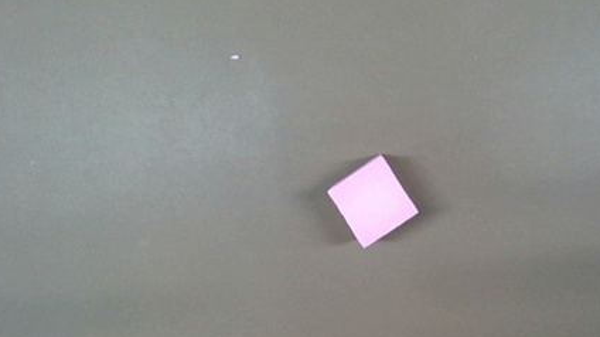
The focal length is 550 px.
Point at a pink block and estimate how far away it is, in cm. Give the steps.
Position in the image: (372, 201)
Edge pixels: (353, 172), (391, 231)
Apparent size = √((391 - 353)² + (231 - 172)²) = 70 px
Actual size ≈ 6.2 cm
Depth = focal length · actual size / apparent size = 550 · 6.2 / 70 = 48.7 cm
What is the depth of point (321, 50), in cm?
53.6
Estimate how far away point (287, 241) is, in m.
0.56
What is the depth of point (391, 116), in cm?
54.4
